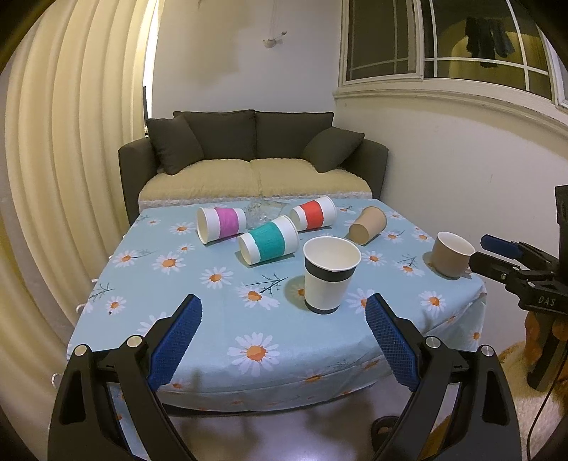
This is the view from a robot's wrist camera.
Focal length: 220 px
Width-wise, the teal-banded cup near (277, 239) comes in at 5.9 cm.
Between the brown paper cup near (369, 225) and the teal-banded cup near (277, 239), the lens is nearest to the teal-banded cup.
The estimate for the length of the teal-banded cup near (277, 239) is 10.2 cm.
